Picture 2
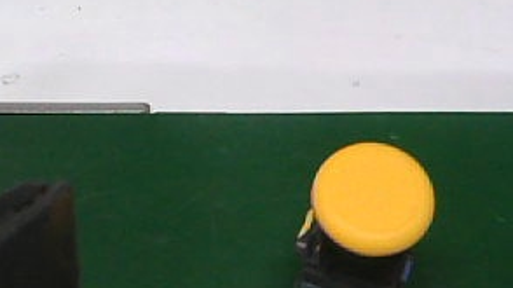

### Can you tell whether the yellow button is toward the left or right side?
right

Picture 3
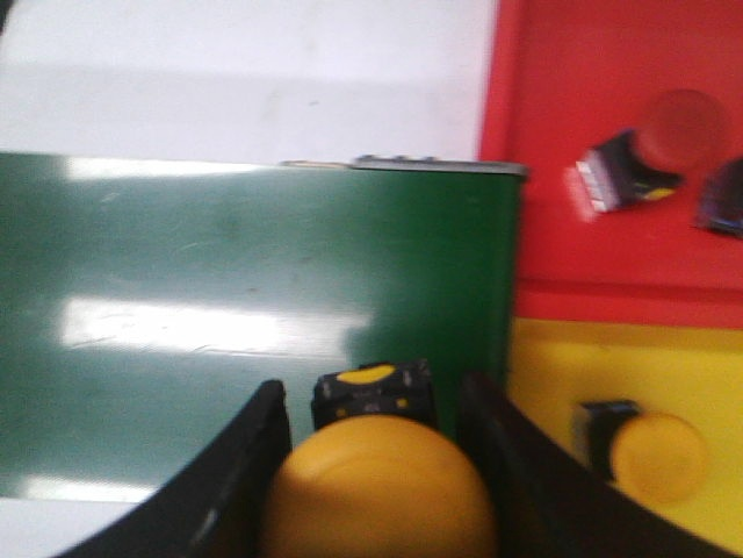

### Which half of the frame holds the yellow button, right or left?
right

